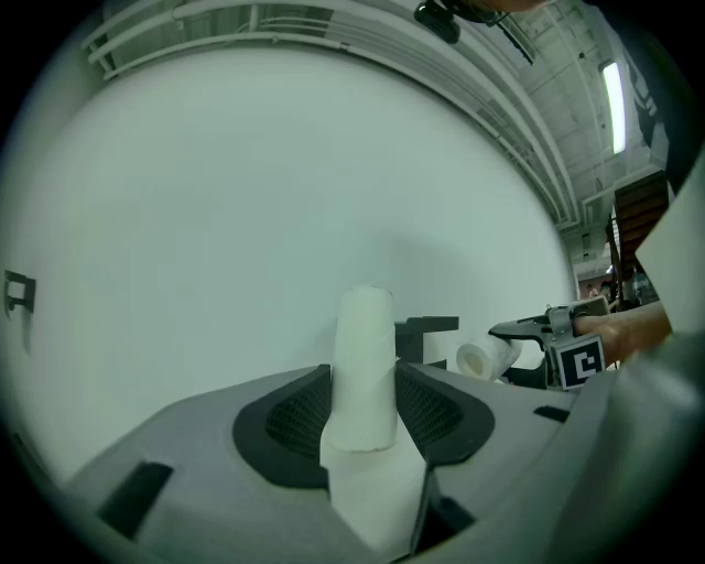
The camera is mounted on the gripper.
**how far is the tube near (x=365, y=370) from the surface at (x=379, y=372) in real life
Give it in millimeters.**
10 millimetres

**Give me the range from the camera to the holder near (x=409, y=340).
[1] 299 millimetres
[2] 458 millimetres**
1

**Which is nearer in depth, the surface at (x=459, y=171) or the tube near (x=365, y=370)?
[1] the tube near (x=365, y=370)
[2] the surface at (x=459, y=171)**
1

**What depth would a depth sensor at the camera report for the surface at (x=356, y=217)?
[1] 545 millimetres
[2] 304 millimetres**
2

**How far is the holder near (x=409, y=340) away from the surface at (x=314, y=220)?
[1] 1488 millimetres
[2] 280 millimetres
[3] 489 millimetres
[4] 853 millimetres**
2

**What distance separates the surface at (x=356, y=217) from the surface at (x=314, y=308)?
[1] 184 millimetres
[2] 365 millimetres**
1

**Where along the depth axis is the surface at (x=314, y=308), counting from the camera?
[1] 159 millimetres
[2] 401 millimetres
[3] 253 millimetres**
3

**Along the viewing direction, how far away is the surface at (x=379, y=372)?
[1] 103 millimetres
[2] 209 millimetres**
1

